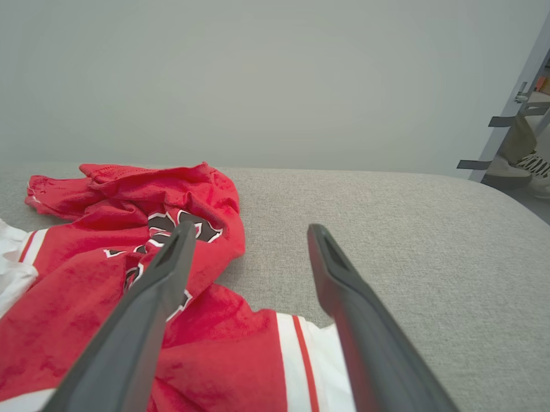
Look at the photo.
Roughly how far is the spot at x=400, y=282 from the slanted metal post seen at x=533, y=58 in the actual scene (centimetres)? approx 54.2 centimetres
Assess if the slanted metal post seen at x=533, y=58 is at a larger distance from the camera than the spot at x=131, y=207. Yes.
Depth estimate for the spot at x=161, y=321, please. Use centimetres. I'd estimate 7.3 centimetres.
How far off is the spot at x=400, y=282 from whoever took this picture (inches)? About 9.4 inches.
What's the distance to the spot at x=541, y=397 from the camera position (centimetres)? About 17.7 centimetres.
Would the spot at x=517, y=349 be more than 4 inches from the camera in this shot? Yes.
